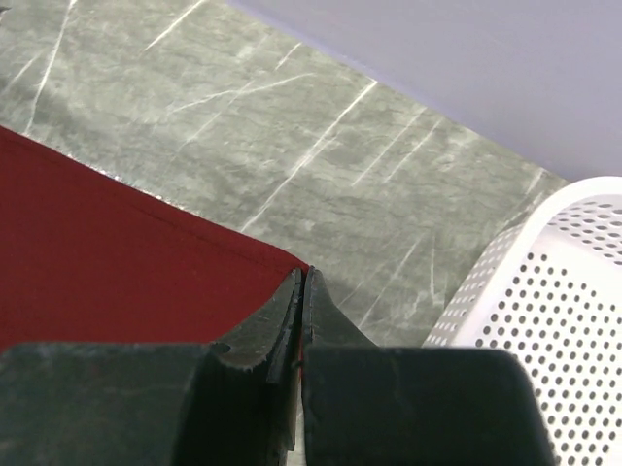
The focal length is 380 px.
lens-to-shirt at (x=118, y=252) distance: 27.4 centimeters
depth to the point at (x=147, y=174): 28.6 centimeters
the point at (x=368, y=63) z-depth: 30.3 centimeters
camera depth of the point at (x=542, y=411): 30.6 centimeters
range to the point at (x=444, y=219): 31.2 centimeters
range to the point at (x=124, y=289): 27.2 centimeters
the point at (x=497, y=312) depth estimate: 30.6 centimeters
the point at (x=451, y=215) distance to camera: 31.3 centimeters
